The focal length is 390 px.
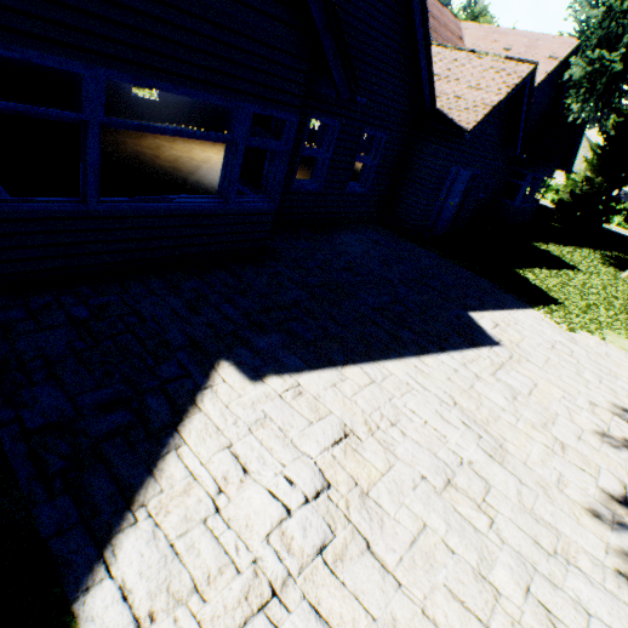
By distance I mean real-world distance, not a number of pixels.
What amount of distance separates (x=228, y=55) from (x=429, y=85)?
6.61m

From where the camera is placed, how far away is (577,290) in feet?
38.1

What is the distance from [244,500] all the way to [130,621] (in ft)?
3.33

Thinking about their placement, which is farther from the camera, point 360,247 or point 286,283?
point 360,247

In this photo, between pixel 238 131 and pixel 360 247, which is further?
pixel 360 247

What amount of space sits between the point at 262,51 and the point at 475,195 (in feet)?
35.7

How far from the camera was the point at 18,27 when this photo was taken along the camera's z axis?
347 centimetres

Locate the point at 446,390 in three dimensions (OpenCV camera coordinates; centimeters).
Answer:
(181, 103, 531)

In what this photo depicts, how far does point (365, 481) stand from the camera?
12.2ft

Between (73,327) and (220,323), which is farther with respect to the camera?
(220,323)

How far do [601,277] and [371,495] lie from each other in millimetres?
14995

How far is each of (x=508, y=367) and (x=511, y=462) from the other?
2251 millimetres

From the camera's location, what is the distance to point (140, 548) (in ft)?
9.04

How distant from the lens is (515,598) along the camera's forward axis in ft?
10.4

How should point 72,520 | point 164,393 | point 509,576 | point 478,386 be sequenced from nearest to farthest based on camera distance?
point 72,520 < point 509,576 < point 164,393 < point 478,386

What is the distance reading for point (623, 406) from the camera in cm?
629

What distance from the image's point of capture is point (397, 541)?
3.30 m

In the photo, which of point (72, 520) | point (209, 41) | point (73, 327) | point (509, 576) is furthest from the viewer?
point (209, 41)

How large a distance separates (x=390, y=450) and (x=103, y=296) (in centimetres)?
396

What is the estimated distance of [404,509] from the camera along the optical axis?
3.57 m

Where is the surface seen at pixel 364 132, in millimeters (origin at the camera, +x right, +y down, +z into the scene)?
(1250, -4490, 9295)

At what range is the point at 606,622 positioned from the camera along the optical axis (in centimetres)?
319

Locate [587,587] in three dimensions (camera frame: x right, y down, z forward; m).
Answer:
(2.34, 2.33, 3.41)
